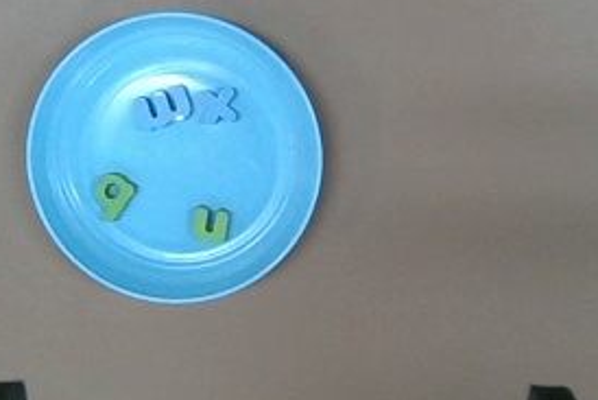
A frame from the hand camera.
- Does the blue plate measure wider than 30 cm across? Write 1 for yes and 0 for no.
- 0
